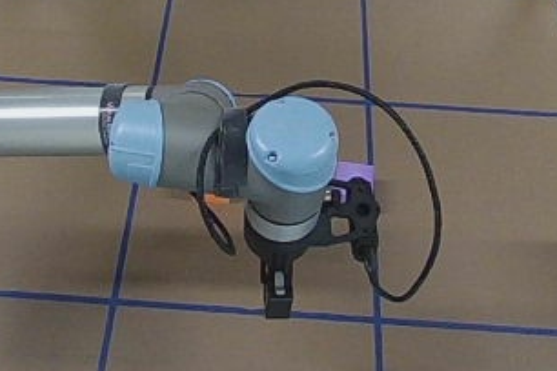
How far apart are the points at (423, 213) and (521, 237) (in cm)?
15.7
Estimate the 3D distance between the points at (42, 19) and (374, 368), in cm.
90.0
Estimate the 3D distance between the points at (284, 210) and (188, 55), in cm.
75.1
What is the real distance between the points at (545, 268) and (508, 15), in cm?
54.4
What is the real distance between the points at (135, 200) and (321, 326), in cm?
36.1
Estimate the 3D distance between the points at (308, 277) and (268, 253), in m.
0.390
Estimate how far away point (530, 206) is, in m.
1.115
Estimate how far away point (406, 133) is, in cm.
119.8
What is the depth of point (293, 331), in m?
0.994
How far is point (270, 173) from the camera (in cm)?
54.4
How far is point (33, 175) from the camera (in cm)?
114.8
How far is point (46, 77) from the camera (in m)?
1.266
